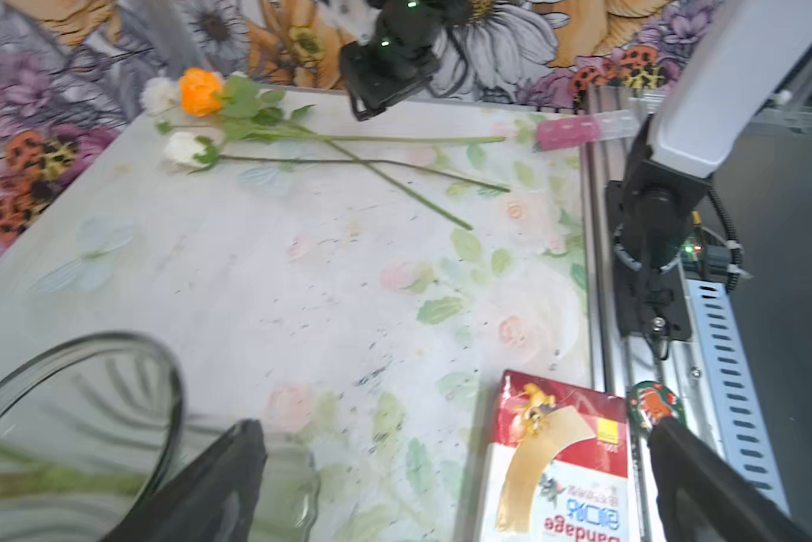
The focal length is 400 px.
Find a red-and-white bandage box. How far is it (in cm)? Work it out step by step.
Pixel: (555, 483)
Edges: (485, 477), (629, 477)
Size in pixels = 629 - 485 = 144 px
Real size ~ 10.8 cm
Depth = focal length * real size / size in pixels = 400 * 10.8 / 144 = 30.0 cm
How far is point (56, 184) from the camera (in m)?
0.561
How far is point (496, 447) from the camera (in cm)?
31.2
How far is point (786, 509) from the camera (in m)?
0.320
